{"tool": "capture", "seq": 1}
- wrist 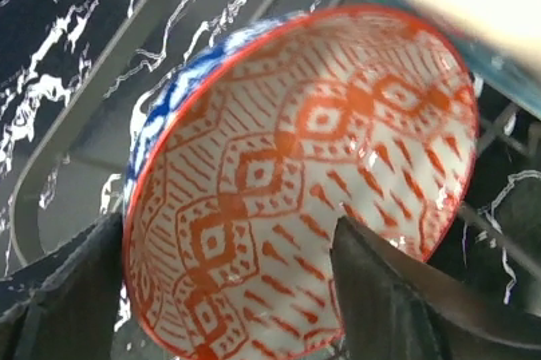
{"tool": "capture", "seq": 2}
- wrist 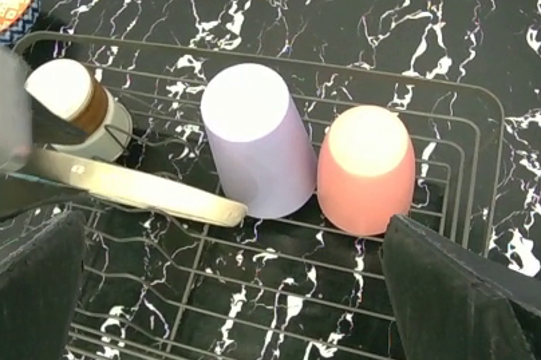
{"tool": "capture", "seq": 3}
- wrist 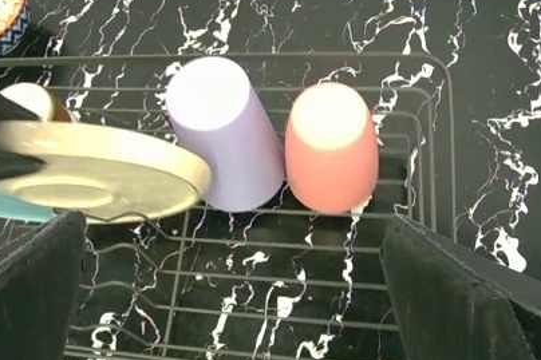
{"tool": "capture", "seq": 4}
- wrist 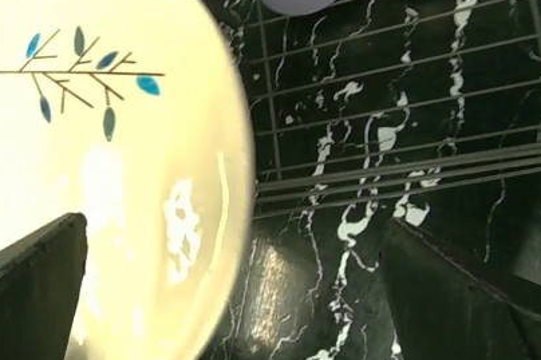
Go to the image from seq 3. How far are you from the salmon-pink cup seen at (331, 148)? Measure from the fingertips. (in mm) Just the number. 222
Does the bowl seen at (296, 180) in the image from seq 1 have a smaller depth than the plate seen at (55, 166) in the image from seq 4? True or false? True.
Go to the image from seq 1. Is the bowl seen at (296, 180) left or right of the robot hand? right
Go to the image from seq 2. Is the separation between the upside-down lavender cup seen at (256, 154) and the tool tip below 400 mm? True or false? True.
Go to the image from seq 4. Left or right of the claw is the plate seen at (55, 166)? left
